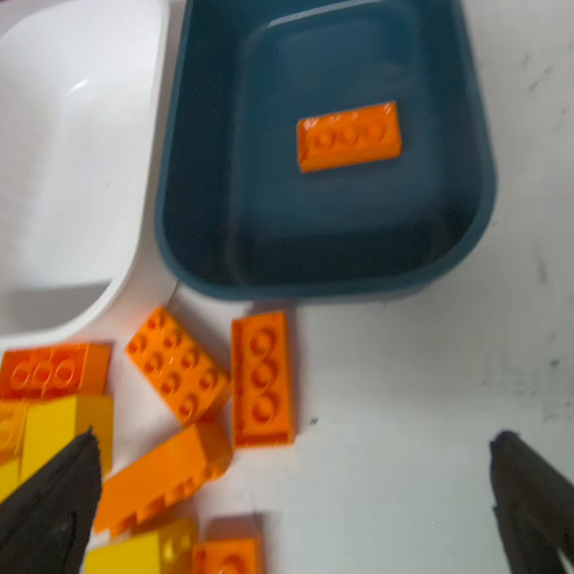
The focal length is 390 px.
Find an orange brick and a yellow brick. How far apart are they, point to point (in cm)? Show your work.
Orange brick: pixel (190, 382), depth ≈ 21.6 cm
Yellow brick: pixel (151, 557), depth ≈ 17.8 cm
Gap in the image plane ≈ 6.1 cm
Depth gap = 21.6 - 17.8 = 3.8 cm
Total distance = √(gap in the image plane² + depth gap²) = √(6.1² + 3.8²) = 7.2 cm
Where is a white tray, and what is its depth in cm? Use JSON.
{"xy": [35, 261], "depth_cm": 29.7}
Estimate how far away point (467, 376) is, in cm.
19.9
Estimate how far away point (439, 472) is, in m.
0.19
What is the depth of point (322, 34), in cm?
30.3
